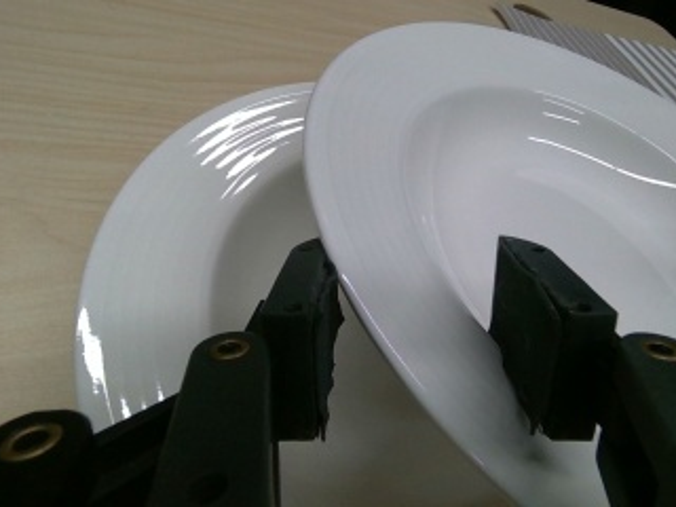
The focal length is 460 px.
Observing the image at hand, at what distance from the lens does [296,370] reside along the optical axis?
7.7 centimetres

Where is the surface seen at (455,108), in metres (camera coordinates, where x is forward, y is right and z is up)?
(0.172, 0.045, 0.055)

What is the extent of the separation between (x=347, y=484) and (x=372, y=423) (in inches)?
0.82

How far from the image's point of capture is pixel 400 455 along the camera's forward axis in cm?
14.8

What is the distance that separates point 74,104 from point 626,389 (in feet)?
0.754

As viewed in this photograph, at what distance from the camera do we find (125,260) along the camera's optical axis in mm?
127

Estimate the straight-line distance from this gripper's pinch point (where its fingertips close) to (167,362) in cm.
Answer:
6.5

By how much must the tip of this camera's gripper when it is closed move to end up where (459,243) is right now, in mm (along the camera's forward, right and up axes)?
(48, 23, 11)

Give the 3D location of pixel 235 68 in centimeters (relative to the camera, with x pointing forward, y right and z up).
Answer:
(25.5, -5.5, 10.0)

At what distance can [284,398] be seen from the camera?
7.9 cm

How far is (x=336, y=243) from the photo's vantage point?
9.8 cm

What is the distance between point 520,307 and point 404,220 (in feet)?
0.135

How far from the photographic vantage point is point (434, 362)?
0.089 m

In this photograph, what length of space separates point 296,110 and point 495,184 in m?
0.084

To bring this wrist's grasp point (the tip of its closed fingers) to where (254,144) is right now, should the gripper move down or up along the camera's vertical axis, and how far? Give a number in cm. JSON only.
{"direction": "up", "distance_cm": 4.6}

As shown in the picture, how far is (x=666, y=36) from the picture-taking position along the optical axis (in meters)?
0.527

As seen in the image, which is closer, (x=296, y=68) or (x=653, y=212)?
(x=653, y=212)

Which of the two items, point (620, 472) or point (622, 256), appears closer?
point (620, 472)

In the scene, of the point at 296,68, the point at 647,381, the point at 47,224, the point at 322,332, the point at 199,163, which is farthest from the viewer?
the point at 296,68

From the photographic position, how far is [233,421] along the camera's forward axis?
5.9 cm

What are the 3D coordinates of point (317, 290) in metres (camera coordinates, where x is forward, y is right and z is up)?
(0.086, -0.004, -0.007)

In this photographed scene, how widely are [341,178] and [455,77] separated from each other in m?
0.088

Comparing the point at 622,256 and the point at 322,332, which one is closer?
the point at 322,332

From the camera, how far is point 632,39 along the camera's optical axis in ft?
1.583

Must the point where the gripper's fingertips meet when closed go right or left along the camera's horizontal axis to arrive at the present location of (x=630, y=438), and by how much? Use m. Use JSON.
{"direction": "right", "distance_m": 0.024}

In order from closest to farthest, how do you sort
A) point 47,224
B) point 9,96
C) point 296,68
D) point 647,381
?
point 647,381, point 47,224, point 9,96, point 296,68

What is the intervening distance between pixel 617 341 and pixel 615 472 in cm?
2.0
